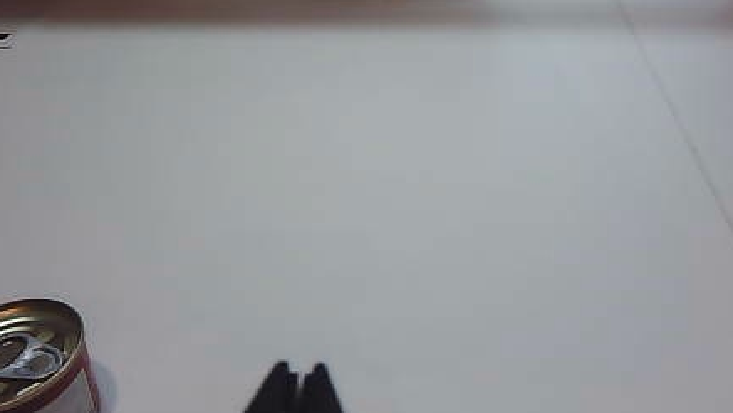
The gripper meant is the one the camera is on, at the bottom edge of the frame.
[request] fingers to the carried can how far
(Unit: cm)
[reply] 21.5 centimeters
